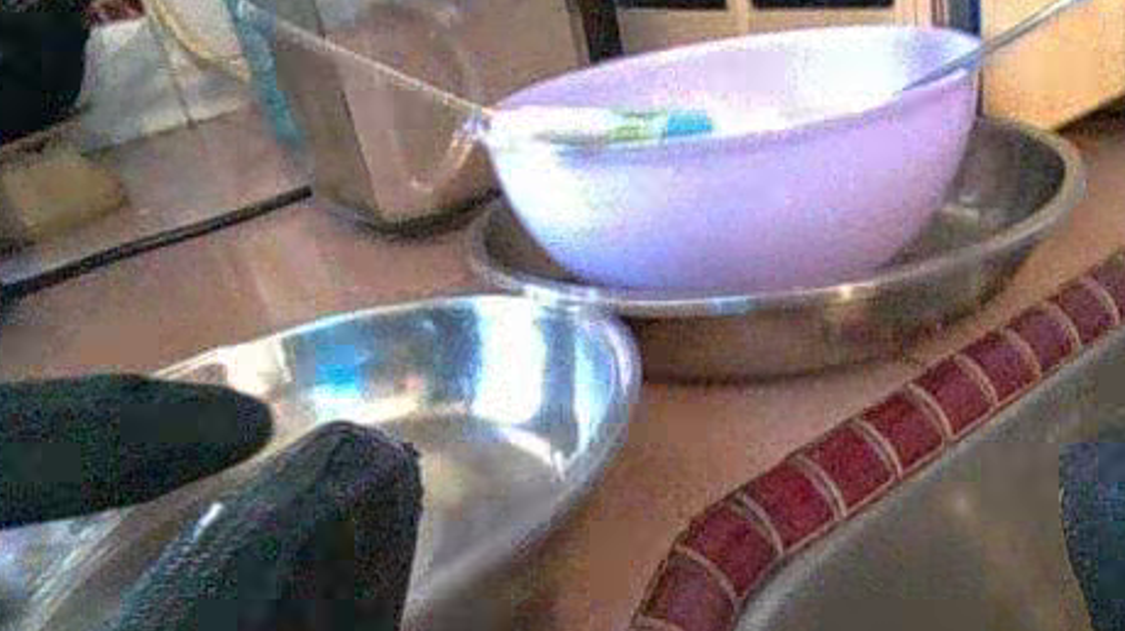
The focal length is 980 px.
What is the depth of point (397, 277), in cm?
38.8
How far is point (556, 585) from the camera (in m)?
0.200
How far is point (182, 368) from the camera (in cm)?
23.5
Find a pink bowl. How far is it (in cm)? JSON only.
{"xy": [800, 206], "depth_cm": 23.1}
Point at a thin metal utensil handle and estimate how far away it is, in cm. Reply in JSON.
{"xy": [969, 62], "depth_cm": 24.9}
